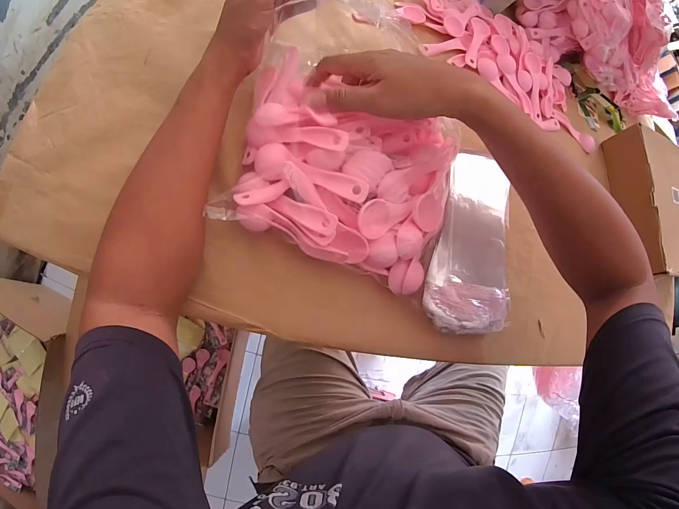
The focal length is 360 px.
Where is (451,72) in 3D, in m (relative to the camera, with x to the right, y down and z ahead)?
(0.090, -0.145, 0.249)

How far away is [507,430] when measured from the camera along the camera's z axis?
4.578ft

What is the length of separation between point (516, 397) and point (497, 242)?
4.542 feet

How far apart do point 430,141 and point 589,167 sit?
0.366 metres

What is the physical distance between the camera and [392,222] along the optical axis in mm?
328

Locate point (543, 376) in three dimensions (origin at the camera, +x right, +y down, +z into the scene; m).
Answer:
(0.488, 0.305, 0.725)

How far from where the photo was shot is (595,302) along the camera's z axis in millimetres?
296

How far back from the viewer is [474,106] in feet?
0.816

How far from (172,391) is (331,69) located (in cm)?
31.0

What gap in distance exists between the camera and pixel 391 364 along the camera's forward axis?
4.266ft

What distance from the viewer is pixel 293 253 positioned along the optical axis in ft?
1.143

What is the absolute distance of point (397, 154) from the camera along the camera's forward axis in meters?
0.348

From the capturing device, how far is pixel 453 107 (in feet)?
0.840

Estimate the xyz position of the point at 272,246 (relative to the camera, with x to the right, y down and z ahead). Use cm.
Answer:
(-6.7, -0.8, 35.1)

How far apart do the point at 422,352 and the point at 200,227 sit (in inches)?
10.21

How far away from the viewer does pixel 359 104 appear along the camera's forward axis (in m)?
0.282

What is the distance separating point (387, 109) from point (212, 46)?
0.182 m
